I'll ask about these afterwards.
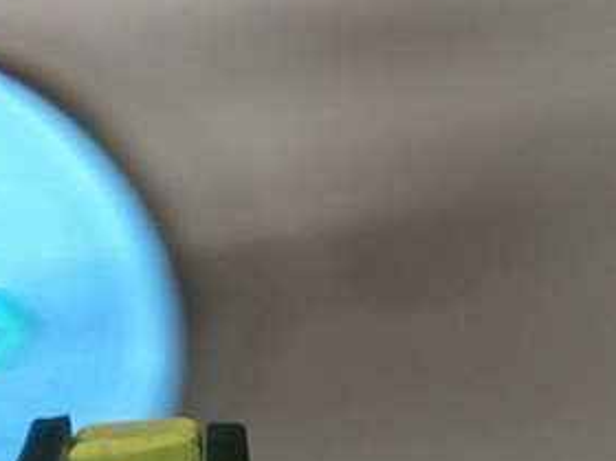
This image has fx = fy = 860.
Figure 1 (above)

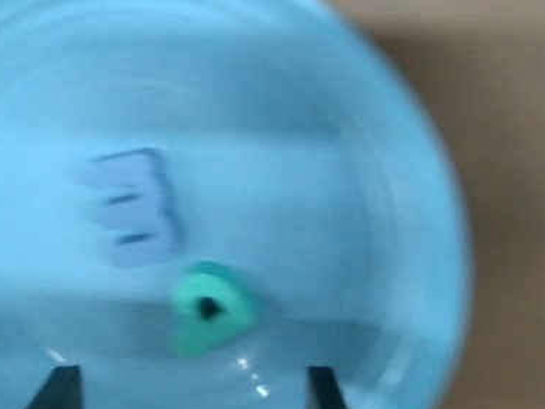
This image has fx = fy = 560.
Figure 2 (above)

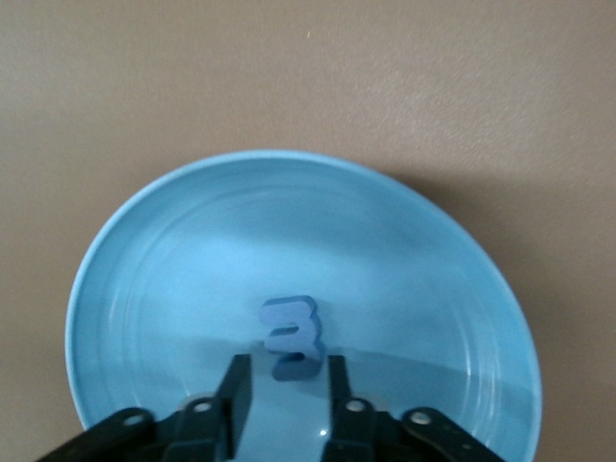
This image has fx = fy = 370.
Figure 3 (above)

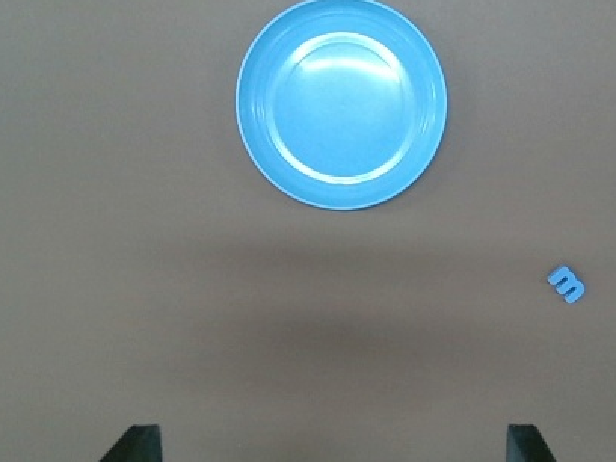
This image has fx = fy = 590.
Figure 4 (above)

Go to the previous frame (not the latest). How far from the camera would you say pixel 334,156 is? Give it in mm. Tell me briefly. 149 mm, roughly.
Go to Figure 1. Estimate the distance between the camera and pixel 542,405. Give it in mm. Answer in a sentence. It's 302 mm away.
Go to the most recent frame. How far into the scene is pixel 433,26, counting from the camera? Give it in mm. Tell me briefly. 539 mm, roughly.
